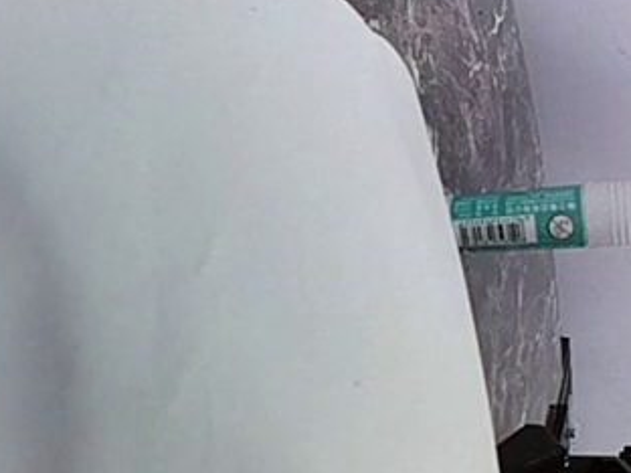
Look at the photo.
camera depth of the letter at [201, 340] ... 13 cm
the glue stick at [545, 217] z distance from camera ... 25 cm
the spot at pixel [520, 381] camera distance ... 47 cm
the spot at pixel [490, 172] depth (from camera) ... 42 cm
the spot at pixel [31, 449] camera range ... 10 cm
